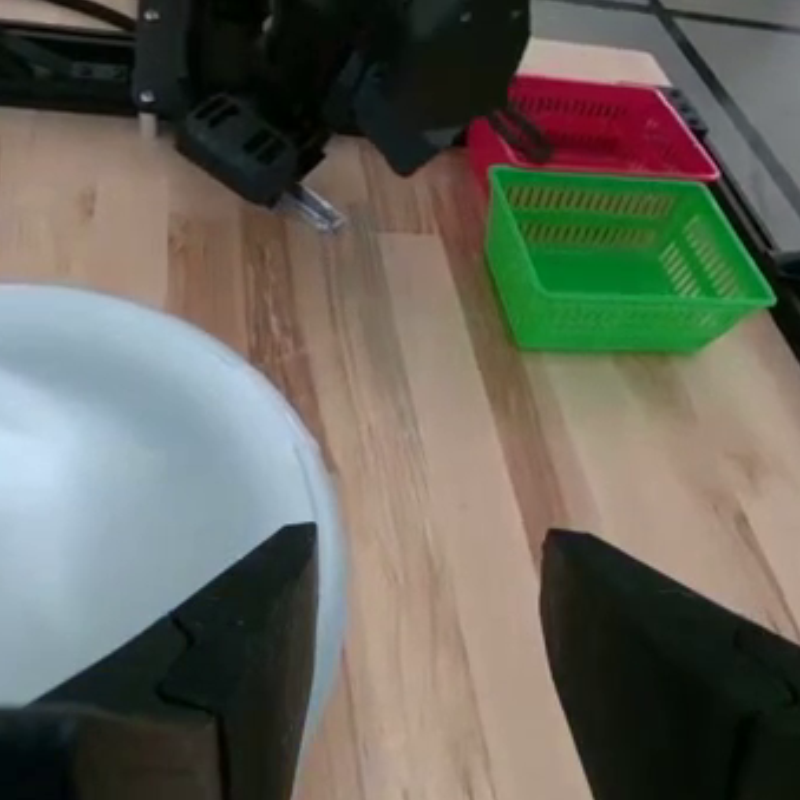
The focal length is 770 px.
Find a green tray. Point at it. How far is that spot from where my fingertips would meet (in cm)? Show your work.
Where the fingertips would meet: pixel (433, 551), depth ≈ 10.9 cm
Green tray: pixel (626, 274), depth ≈ 52.3 cm
Forward = object depth - fingertip depth = 52.3 - 10.9 = 41.4 cm
Right of the fingertips ≈ 17.3 cm
Down from the fingertips ≈ -11.9 cm
Total distance = sqrt(forward^2 + right^2 + down^2) = sqrt(41.4^2 + 17.3^2 + (-11.9)^2) = 46.4 cm
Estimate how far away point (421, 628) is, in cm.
34.1
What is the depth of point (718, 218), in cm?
48.6
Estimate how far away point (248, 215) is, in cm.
48.5
